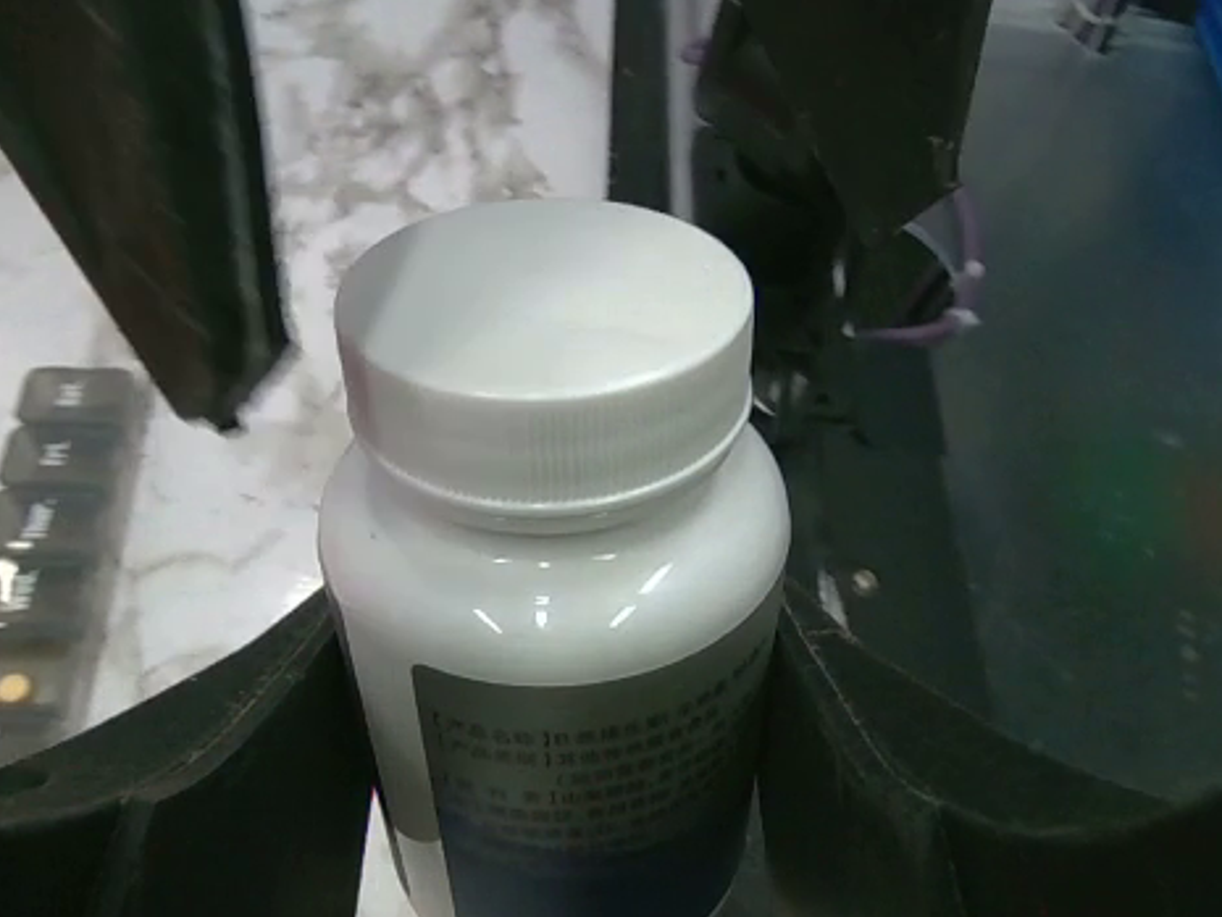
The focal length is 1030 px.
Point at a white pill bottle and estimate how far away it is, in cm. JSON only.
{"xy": [550, 616], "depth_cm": 9.0}
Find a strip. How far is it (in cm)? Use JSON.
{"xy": [17, 587], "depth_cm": 35.1}
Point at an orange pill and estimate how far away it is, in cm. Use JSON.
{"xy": [11, 687], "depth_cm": 34.2}
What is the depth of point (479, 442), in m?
0.08
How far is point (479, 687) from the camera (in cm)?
9.2
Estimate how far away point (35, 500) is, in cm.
37.0
